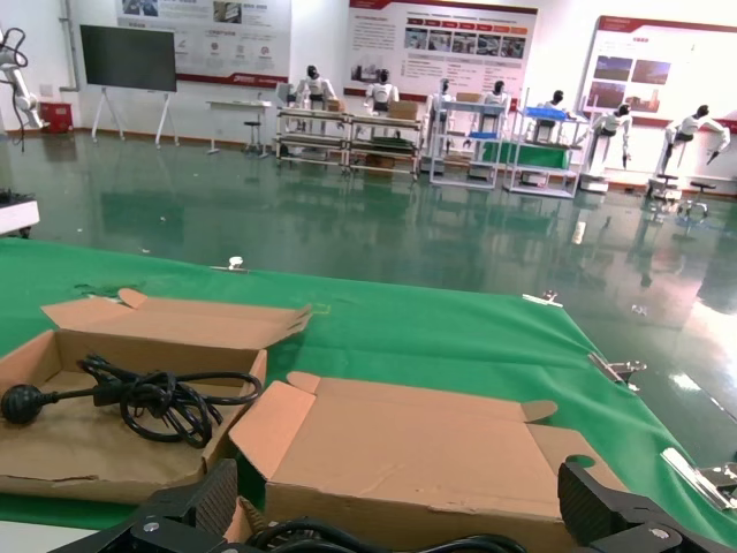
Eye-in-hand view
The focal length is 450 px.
Find the real distance, not the image one, between the surface at column 213, row 112 and the surface at column 442, row 486. In metres, please. Number only.
7.1
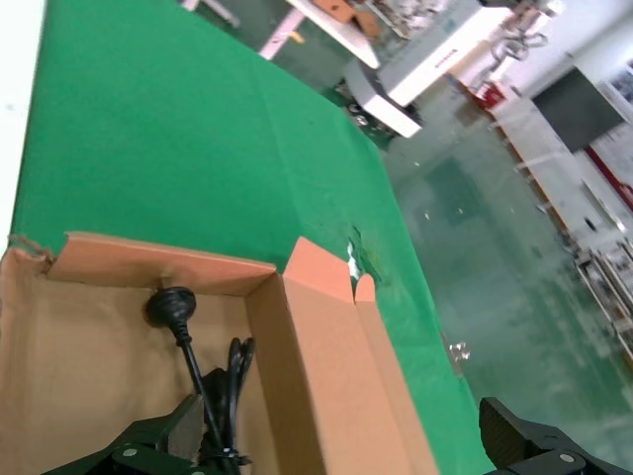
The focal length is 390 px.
Find the real distance, not the image one, between the surface at column 467, row 301 and the surface at column 449, row 119. In metres, please. Number only.
3.4
